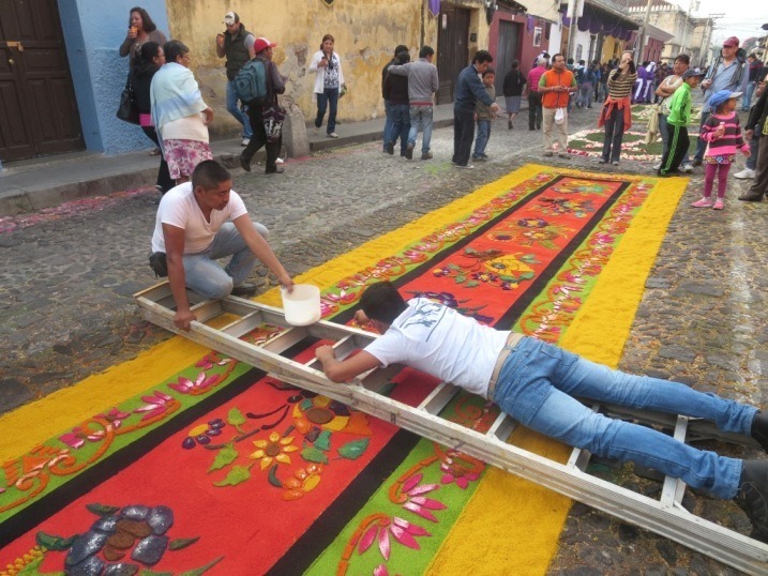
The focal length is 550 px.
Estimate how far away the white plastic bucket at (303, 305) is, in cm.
312.3
